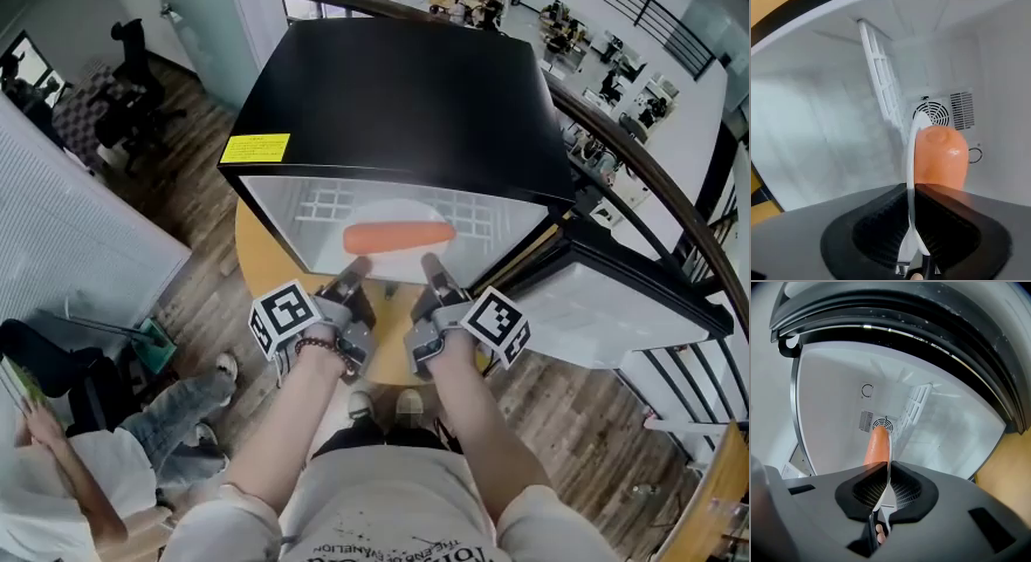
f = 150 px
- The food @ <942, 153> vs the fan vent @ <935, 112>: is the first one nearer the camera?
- Yes
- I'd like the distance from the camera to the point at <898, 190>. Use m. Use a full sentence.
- The depth at the point at <898, 190> is 0.104 m.
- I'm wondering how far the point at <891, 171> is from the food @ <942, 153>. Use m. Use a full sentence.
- A straight line from the food @ <942, 153> to the point at <891, 171> would be 0.312 m long.
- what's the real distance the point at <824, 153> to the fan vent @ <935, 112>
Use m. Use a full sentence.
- The actual distance between the point at <824, 153> and the fan vent @ <935, 112> is close to 0.267 m.
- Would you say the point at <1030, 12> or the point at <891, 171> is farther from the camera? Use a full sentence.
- Comparing the point at <891, 171> and the point at <1030, 12>, the more distant object is the point at <891, 171>.
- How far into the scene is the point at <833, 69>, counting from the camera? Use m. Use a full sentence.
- The point at <833, 69> is at a depth of 0.307 m.
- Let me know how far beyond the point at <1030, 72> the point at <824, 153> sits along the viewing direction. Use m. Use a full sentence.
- The camera's distance to the point at <824, 153> is greater than its distance to the point at <1030, 72> by 0.226 m.
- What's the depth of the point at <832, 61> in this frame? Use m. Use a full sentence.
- The depth at the point at <832, 61> is 0.262 m.
